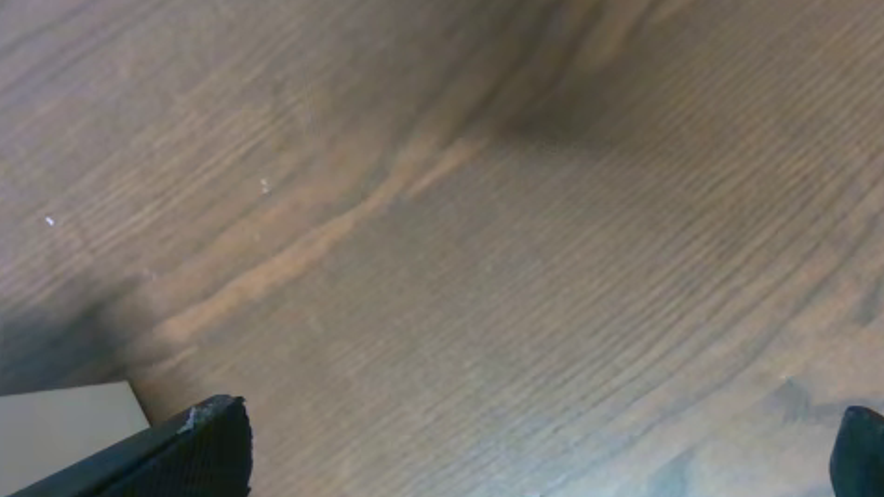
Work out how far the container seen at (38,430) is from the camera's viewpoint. 26.1 cm
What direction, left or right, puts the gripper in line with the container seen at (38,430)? left
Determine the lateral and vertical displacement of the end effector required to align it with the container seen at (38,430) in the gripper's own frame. 21.7 cm to the left, 11.6 cm down
